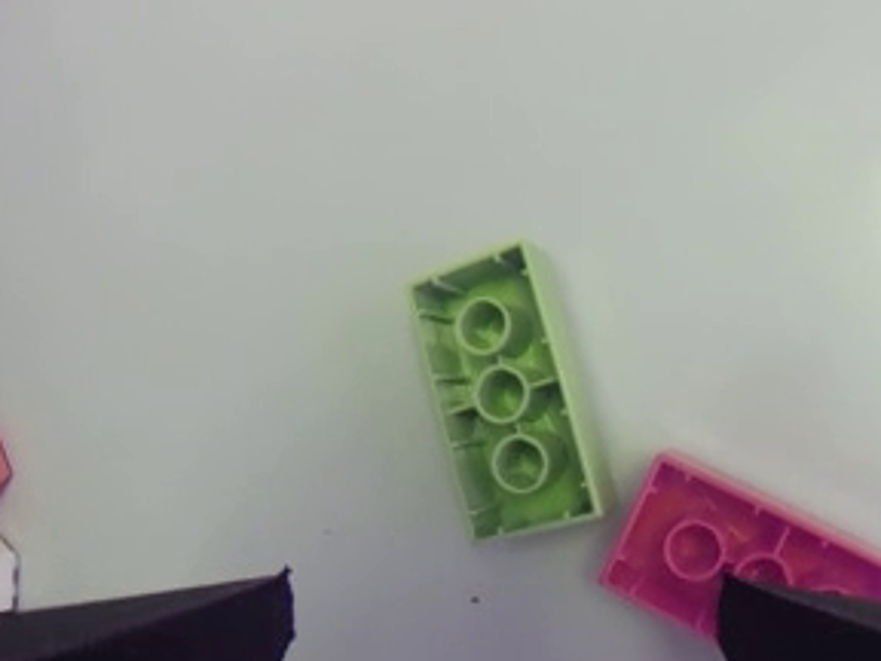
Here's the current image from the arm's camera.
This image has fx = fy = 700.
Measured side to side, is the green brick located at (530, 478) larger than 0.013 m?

Yes.

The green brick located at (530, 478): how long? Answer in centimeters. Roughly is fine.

~6 cm.

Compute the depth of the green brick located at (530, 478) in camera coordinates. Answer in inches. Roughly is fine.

~6 in.

